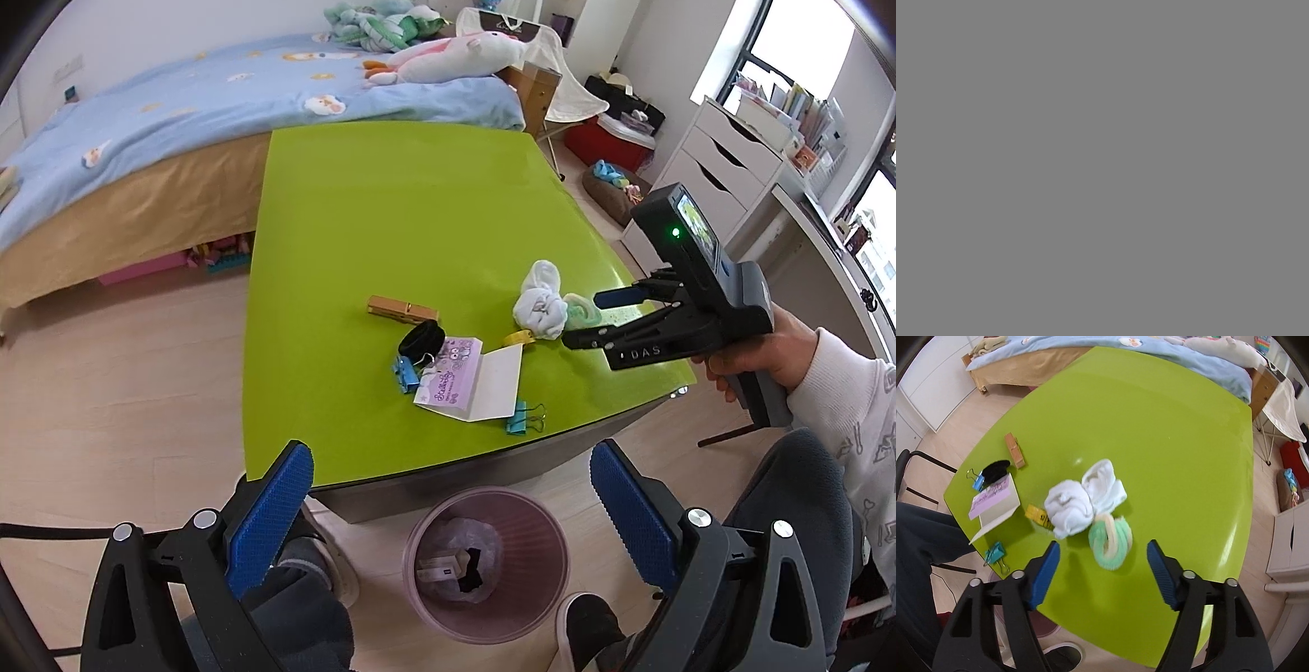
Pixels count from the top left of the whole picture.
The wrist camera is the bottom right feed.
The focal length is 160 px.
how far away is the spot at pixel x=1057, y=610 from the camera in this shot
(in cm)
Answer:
Measured from the camera, the spot at pixel x=1057, y=610 is 12.2 cm away.
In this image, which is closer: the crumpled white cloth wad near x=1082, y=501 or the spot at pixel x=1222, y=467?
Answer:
The nearer to the camera, of the crumpled white cloth wad near x=1082, y=501 and the spot at pixel x=1222, y=467, is the crumpled white cloth wad near x=1082, y=501.
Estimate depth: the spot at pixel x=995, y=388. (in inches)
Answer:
The spot at pixel x=995, y=388 is at a depth of 37.0 in.
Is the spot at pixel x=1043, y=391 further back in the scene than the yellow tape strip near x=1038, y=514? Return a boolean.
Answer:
True
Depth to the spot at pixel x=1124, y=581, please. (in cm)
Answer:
The estimated depth of the spot at pixel x=1124, y=581 from the camera is 13.2 cm.
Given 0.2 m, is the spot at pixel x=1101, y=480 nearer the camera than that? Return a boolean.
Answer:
True
